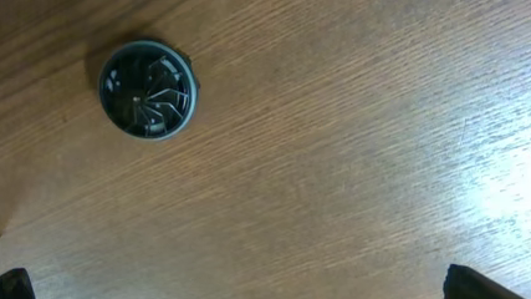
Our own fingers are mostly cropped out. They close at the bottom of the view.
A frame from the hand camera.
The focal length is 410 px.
<question>The gripper tips — how far from the dark round disc? No need to be exact. Write numbers in words.</question>
<answer>fourteen centimetres</answer>
